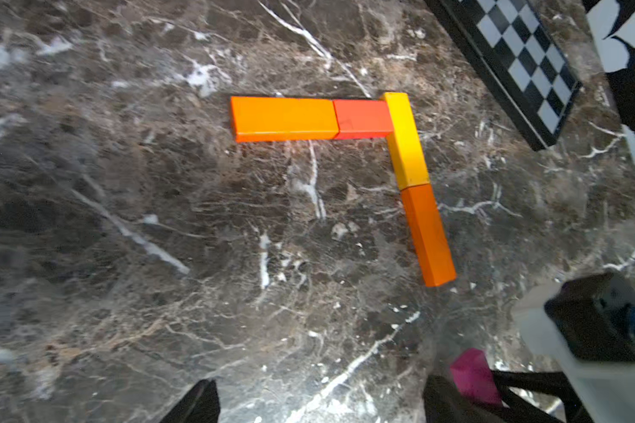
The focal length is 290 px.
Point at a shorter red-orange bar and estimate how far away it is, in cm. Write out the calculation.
Position in the image: (365, 120)
Edge pixels: (362, 100), (364, 138)
Size in the image = √((364 - 362)² + (138 - 100)²) = 38 px
Real size ≈ 3.4 cm
Depth = focal length × real size / size in the image = 290 × 3.4 / 38 = 25.9 cm
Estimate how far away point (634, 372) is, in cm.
12.7
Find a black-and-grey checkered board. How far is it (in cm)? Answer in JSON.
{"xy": [495, 7], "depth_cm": 36.2}
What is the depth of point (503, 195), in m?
0.349
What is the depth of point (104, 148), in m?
0.192
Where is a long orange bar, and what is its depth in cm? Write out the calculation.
Position in the image: (268, 119)
Edge pixels: (232, 119), (335, 115)
Size in the image = √((335 - 232)² + (119 - 115)²) = 103 px
Real size ≈ 8.8 cm
Depth = focal length × real size / size in the image = 290 × 8.8 / 103 = 24.8 cm
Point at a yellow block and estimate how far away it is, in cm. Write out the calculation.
Position in the image: (402, 142)
Edge pixels: (391, 92), (414, 185)
Size in the image = √((414 - 391)² + (185 - 92)²) = 96 px
Real size ≈ 9.0 cm
Depth = focal length × real size / size in the image = 290 × 9.0 / 96 = 27.2 cm
